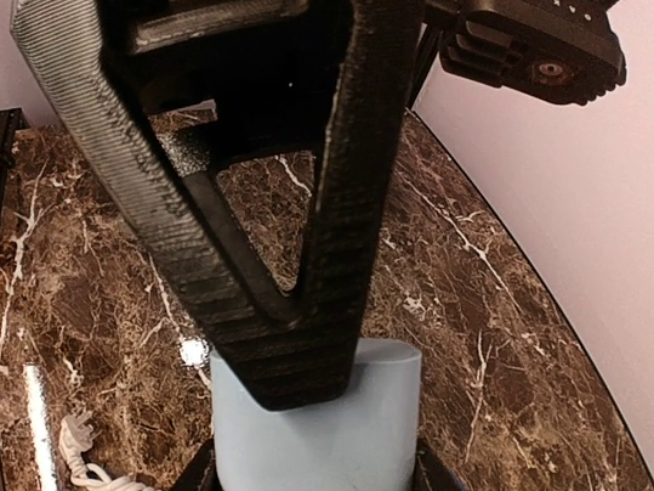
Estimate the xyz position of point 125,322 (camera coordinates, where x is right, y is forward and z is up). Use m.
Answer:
(-0.196, 0.368, -0.075)

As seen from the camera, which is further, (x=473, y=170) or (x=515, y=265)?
(x=473, y=170)

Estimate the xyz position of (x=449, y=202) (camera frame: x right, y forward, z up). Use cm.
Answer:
(19.2, 63.3, 6.8)

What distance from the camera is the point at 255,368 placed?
0.07 meters

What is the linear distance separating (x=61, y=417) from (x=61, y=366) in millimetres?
49

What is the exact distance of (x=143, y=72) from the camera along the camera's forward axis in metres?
0.06

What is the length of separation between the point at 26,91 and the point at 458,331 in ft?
2.32

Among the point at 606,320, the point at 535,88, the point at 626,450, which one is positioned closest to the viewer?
the point at 535,88

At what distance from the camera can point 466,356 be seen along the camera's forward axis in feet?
1.50

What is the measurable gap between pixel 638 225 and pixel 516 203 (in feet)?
0.72

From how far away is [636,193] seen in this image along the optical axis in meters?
0.45

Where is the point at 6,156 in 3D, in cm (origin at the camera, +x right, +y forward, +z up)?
(-43.3, 43.8, 12.2)

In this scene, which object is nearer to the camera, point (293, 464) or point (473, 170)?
point (293, 464)

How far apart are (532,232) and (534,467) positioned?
0.37 m

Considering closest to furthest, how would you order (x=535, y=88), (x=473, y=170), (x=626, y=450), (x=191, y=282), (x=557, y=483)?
(x=191, y=282)
(x=535, y=88)
(x=557, y=483)
(x=626, y=450)
(x=473, y=170)

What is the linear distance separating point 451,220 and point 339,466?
0.57 metres

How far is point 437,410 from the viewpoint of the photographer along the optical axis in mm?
405

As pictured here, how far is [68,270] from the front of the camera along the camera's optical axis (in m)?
0.38

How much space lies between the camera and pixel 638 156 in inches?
17.25

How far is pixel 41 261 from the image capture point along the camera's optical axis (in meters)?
0.38

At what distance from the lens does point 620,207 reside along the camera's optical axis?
0.47 meters

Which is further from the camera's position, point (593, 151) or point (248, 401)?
point (593, 151)

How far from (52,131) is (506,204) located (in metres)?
0.72
